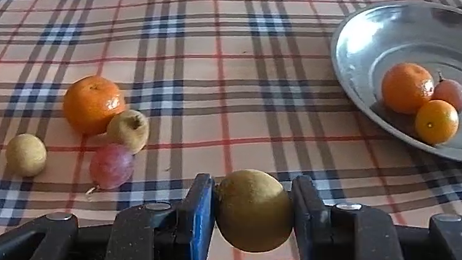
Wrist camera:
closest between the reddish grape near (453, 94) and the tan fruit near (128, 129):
tan fruit
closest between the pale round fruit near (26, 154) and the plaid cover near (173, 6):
pale round fruit
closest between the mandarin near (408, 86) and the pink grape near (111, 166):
pink grape
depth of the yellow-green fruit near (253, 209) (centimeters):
13.1
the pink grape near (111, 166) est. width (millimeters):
26
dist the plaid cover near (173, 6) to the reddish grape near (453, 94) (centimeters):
27.5
